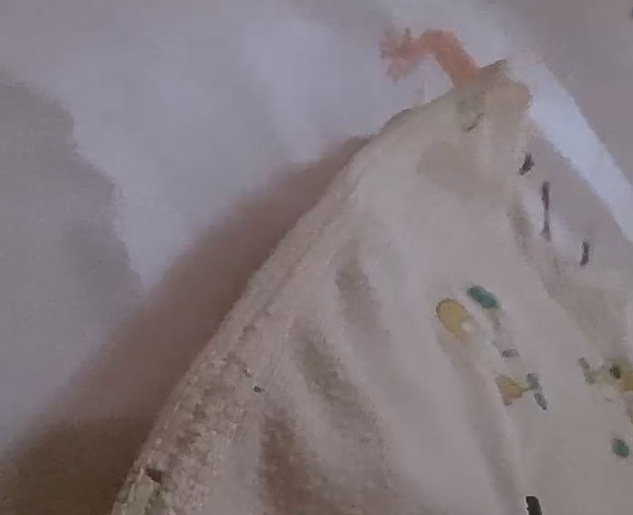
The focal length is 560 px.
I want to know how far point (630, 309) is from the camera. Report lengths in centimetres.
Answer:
Around 23.9cm.
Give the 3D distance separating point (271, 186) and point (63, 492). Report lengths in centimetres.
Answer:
Around 8.1cm.
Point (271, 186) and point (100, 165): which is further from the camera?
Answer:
Point (271, 186).
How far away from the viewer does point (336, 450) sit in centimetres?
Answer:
Around 9.9cm.
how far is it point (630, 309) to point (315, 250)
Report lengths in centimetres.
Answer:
Around 19.2cm.
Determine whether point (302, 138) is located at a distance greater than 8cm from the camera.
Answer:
Yes.
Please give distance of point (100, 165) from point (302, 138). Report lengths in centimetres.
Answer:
Around 5.8cm.
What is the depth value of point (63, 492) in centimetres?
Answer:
Around 7.5cm.
